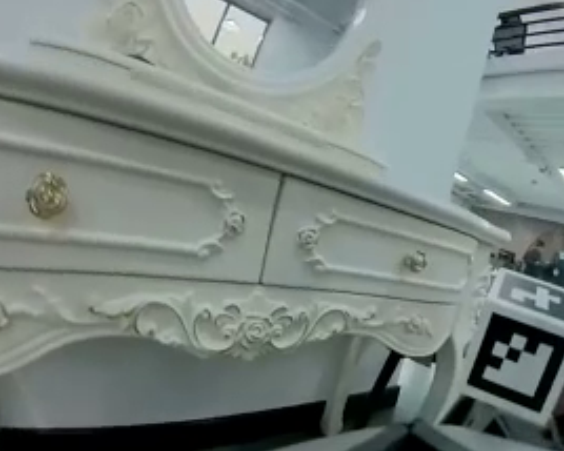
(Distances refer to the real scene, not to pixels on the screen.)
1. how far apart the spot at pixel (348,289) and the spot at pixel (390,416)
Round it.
98 cm
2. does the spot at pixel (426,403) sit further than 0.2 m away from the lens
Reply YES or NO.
YES
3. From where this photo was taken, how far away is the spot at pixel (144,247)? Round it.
30 cm
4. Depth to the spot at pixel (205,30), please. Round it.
68 cm
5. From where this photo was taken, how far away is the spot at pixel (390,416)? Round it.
106 cm
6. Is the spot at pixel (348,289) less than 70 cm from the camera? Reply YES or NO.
YES
